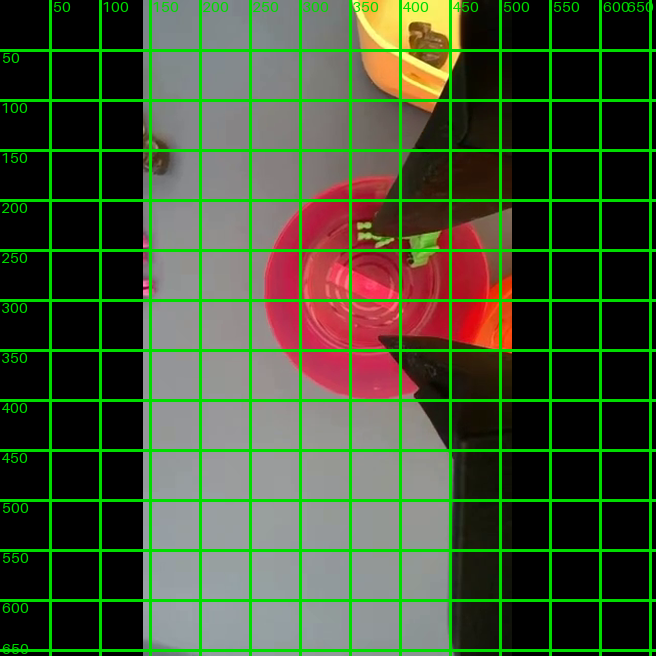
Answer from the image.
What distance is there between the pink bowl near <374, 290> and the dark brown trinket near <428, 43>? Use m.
~0.136 metres
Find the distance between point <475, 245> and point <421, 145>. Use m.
~0.112 metres
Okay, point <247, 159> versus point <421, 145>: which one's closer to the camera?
point <421, 145>
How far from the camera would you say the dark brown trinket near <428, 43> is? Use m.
~0.175 metres
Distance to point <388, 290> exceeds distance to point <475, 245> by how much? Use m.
~0.046 metres
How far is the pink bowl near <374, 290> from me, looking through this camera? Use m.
~0.216 metres
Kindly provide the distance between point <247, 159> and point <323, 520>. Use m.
~0.265 metres
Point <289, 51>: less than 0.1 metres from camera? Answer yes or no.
no
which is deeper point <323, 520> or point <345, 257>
point <323, 520>
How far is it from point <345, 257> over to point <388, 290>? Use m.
~0.035 metres
